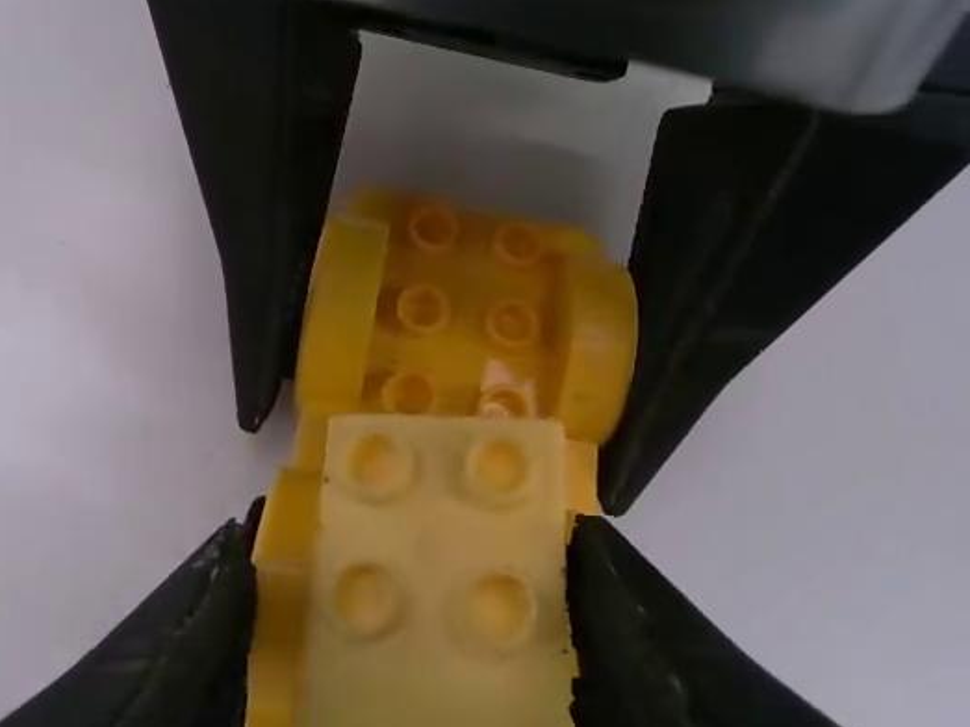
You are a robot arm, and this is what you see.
<question>How much space is there between your fingertips and the pale yellow block at pixel (436,592)? Report lengths in mm.</question>
<answer>8 mm.</answer>
